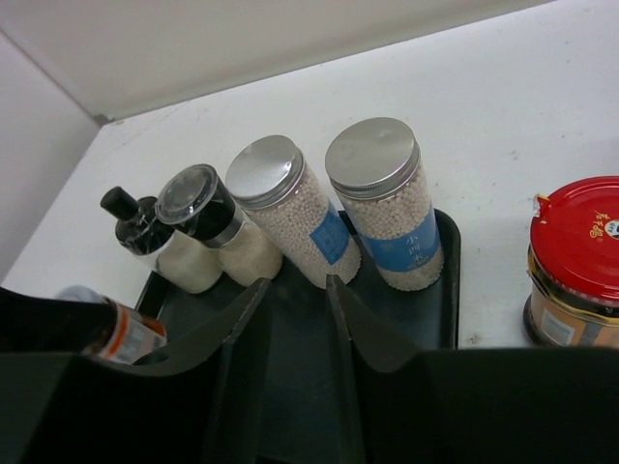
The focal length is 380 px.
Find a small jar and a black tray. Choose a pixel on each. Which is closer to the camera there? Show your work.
Small jar: pixel (372, 161), depth ≈ 22.8 cm
Black tray: pixel (300, 420), depth ≈ 30.9 cm
Depths: 22.8 < 30.9
Closer: small jar
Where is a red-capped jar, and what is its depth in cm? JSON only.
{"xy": [573, 308], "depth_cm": 17.9}
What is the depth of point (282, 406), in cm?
32.2
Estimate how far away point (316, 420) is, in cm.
30.5
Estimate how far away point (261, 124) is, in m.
0.567
